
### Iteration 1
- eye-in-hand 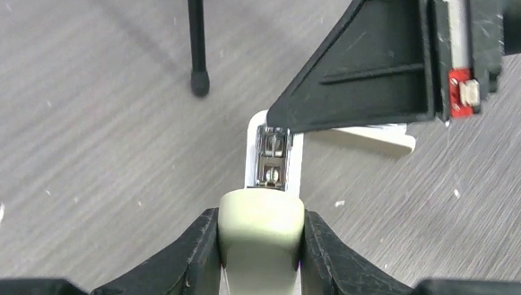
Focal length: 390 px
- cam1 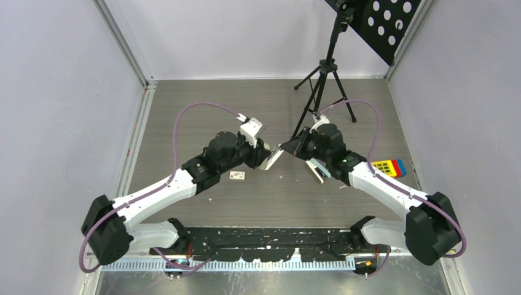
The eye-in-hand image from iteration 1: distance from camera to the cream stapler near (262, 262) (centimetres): 12.7
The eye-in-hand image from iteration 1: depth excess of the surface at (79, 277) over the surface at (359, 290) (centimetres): 23.6

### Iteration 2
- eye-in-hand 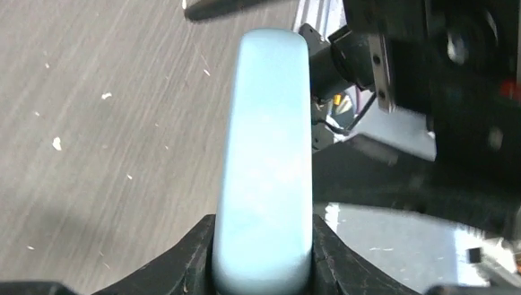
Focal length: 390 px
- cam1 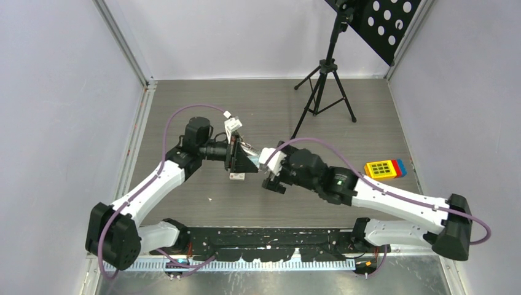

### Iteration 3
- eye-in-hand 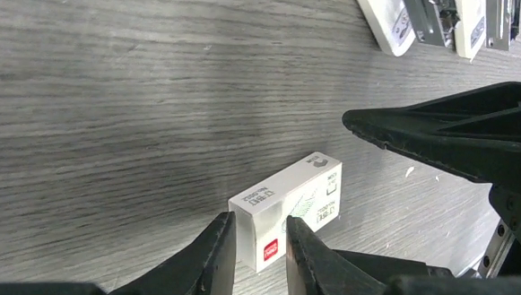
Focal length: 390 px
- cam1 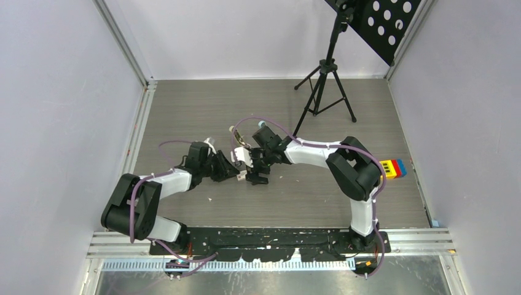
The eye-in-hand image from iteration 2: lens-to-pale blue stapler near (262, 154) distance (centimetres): 11.8
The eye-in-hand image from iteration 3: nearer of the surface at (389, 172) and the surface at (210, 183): surface at (210, 183)
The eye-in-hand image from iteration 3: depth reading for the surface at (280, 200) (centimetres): 15.1
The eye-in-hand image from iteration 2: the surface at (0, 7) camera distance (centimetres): 31.7
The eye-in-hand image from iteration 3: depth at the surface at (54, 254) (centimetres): 11.1
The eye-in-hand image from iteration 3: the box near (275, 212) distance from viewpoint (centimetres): 15.1
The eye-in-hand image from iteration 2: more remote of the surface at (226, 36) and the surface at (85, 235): surface at (226, 36)
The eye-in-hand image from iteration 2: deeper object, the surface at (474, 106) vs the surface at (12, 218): surface at (12, 218)
